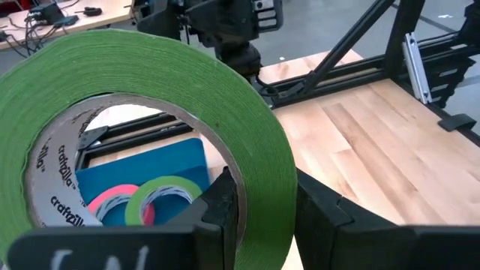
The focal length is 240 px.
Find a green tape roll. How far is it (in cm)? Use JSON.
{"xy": [167, 184], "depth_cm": 40.0}
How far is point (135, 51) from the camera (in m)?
0.077
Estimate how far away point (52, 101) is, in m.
0.081
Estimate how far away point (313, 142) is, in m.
0.474
